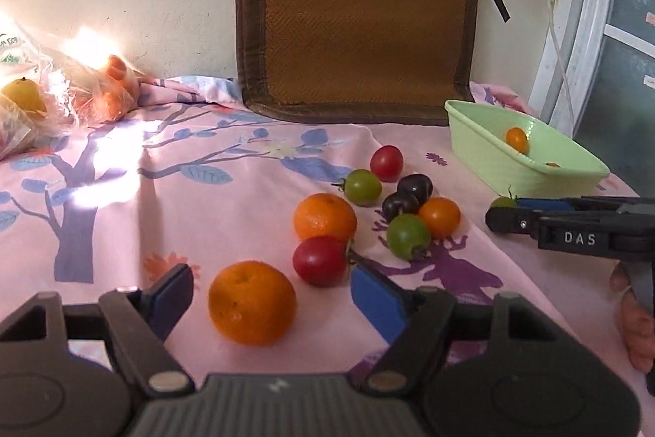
From the lens, the round orange mandarin is about fifteen centimetres away.
The round orange mandarin measures four centimetres across.
As the crow flies, the round orange mandarin at (253, 302) to the pink floral bedsheet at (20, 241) is fifteen centimetres.
The pink floral bedsheet sits nineteen centimetres from the camera.
